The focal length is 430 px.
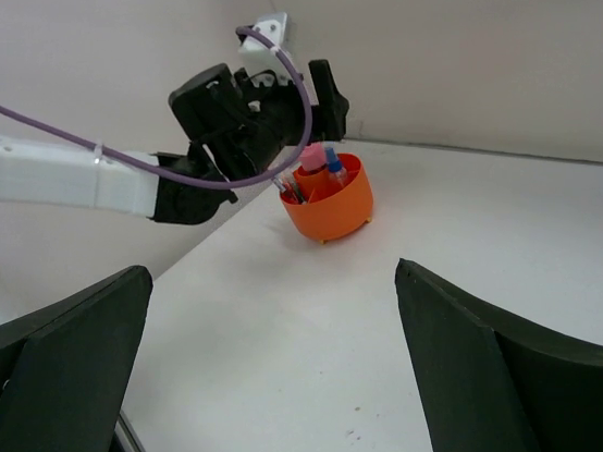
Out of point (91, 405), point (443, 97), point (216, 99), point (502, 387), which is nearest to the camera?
point (502, 387)

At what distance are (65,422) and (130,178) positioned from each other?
0.342 metres

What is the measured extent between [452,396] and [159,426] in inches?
22.14

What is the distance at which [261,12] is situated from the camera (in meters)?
0.932

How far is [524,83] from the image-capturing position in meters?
0.657

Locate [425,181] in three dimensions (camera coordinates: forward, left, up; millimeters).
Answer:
(763, -217, 79)

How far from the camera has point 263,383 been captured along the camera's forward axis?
1.822ft

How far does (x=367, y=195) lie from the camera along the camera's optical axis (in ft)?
2.322

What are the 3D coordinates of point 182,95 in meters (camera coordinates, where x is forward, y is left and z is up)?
(0.406, 0.114, 0.125)

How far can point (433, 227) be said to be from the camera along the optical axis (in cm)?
66.2

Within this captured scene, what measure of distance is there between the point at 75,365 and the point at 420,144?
0.875 metres

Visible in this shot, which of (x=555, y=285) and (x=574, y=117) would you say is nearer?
(x=555, y=285)

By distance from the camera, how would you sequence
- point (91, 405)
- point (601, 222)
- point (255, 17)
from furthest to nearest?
point (255, 17) > point (601, 222) > point (91, 405)

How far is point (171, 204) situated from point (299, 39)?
2.223 ft

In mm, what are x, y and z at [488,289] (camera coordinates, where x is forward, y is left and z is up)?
(536, -229, -77)

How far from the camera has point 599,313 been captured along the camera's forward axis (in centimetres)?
45.8

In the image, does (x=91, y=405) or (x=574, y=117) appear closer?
(x=91, y=405)

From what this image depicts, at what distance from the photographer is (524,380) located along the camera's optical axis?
70mm

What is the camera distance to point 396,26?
75.4 centimetres

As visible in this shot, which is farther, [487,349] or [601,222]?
[601,222]

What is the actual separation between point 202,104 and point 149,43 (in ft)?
1.630

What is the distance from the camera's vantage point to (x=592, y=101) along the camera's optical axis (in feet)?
1.984

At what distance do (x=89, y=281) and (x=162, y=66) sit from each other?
44.2 cm
